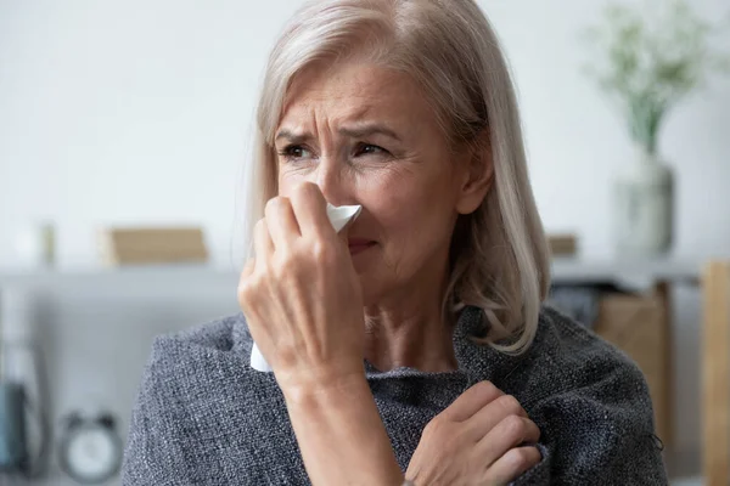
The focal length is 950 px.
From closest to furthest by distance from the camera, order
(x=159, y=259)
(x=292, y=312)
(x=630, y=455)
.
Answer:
1. (x=292, y=312)
2. (x=630, y=455)
3. (x=159, y=259)

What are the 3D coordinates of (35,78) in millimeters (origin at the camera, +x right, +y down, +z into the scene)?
(-1126, -564, 3242)

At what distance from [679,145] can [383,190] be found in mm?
2253

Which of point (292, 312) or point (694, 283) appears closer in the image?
point (292, 312)

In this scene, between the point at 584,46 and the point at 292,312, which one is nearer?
the point at 292,312

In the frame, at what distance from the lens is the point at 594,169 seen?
10.6ft

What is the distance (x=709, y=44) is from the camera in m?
3.16

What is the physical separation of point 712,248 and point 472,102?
2179 millimetres

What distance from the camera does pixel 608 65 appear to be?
3.18 meters

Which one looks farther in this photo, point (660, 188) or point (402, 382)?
point (660, 188)

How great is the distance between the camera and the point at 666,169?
285 cm

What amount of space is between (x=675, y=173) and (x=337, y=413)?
2.35 m

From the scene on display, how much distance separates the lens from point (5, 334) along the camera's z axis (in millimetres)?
3229

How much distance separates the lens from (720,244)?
324 centimetres

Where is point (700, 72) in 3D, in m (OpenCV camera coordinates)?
(1.10, -0.56, 3.11)

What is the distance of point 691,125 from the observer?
3197 mm

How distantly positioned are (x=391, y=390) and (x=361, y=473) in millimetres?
275

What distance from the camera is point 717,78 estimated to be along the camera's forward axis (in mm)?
3168

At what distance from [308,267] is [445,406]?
13.9 inches

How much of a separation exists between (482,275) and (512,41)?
1.90 metres

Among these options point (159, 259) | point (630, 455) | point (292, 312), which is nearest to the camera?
point (292, 312)

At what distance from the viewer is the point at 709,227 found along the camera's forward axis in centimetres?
323

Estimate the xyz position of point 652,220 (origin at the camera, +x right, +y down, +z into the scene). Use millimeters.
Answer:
(868, -68, 2857)
